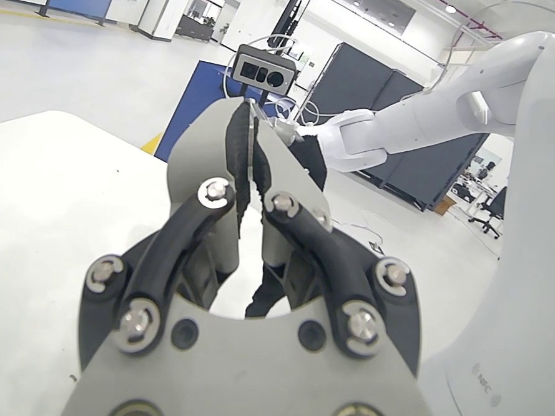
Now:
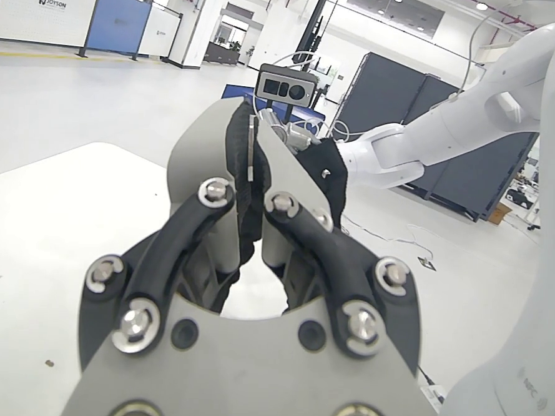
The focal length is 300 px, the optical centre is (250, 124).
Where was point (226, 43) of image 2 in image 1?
[200, 17]
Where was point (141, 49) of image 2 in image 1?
[109, 14]
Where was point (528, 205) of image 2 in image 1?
[470, 199]
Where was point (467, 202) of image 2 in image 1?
[417, 193]
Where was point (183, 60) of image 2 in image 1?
[154, 31]
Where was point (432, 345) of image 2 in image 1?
hidden
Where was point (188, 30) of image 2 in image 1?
[161, 0]
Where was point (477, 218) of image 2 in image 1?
[424, 208]
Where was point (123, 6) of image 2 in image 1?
out of view
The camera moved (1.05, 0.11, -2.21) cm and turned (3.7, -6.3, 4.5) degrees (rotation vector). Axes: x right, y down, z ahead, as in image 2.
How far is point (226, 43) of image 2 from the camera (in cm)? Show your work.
Match in image 1: (200, 17)
Lens distortion: small
With the camera's turn undone = (200, 17) rotated by (-3.7, 6.3, -4.5) degrees = (227, 42)
Disparity in x = 227 - 226 = 1 px, too small to triangulate
Depth by eye ≈ 720.9 cm
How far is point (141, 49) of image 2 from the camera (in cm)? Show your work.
Match in image 1: (109, 14)
Lens distortion: small
With the camera's turn undone = (109, 14) rotated by (-3.7, 6.3, -4.5) degrees = (143, 49)
Disparity in x = 143 - 141 = 2 px, too small to triangulate
Depth by eye ≈ 518.2 cm
